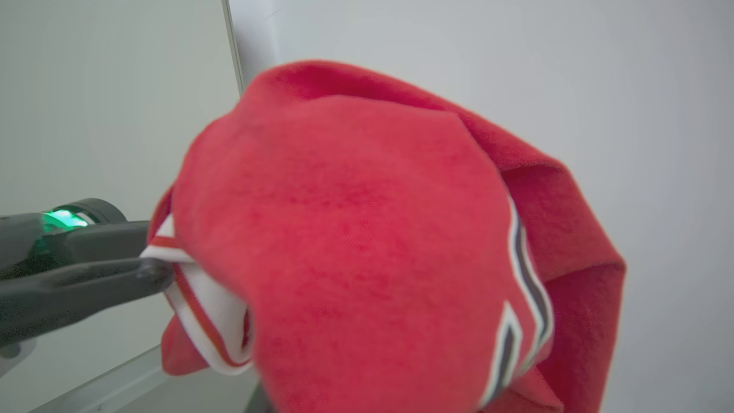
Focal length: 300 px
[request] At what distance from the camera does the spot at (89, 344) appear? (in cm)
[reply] Roughly 56.0 cm.
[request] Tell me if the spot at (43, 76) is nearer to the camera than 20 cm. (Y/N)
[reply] N.
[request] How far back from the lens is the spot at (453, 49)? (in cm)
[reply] Roughly 50.7 cm.
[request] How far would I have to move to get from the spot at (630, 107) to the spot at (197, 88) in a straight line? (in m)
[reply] Roughly 0.699 m.
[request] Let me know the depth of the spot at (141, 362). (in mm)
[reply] Roughly 678 mm.
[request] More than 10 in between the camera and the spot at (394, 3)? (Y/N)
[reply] Y.
